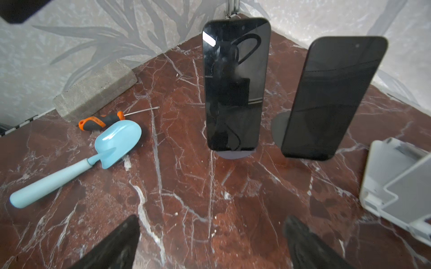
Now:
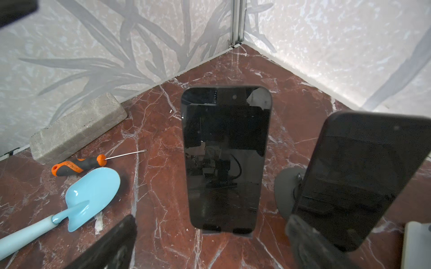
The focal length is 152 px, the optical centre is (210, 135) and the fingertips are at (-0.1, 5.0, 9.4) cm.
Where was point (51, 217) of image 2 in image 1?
[86, 159]
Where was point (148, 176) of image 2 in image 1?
[164, 126]
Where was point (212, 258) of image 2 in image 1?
[224, 178]
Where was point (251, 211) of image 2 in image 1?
[254, 133]
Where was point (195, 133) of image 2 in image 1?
[213, 62]
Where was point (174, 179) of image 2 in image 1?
[187, 127]
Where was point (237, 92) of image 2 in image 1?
[245, 23]
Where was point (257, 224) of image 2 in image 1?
[258, 152]
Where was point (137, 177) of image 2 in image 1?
[154, 128]
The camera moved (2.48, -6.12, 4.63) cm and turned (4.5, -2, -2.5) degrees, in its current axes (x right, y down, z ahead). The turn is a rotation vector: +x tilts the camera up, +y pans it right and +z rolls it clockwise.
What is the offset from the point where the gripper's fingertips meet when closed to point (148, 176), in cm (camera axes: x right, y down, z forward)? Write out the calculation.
In image 1: (164, 126)
Lens distortion: small, but non-square pixels can throw off triangulation
Estimated depth ≈ 25.7 cm
Right of the camera ≈ -10.3 cm
Down from the camera ≈ 6.5 cm
From the fingertips = (right, down, depth) - fingertips = (-10.3, 6.5, 25.7) - (-0.1, 5.0, 9.4) = (-10.2, 1.5, 16.3) cm
Between the fingers? no
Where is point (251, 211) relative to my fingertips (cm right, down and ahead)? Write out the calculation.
In image 1: (254, 133)
Lens distortion: small
Without the rotation = (254, 133) rotated by (-4.5, 2, 2.5) degrees = (260, 147)
Disparity in y = 147 - 211 = -64 px
Pixels from centre = 147 - 135 = 12 px
Depth = (focal length * move down - pixels from centre * move ahead) / disparity = (152 * (-6.12) - 12 * 4.63) / (-64) = (-930.24 - 55.56) / (-64) = -985.8 / (-64) = 15.4 cm
Right of the camera ≈ 4.2 cm
Down from the camera ≈ 7.3 cm
From the fingertips = (right, down, depth) - fingertips = (4.2, 7.3, 15.4) - (-0.1, 5.0, 9.4) = (4.3, 2.3, 6.0) cm
Between the fingers? no
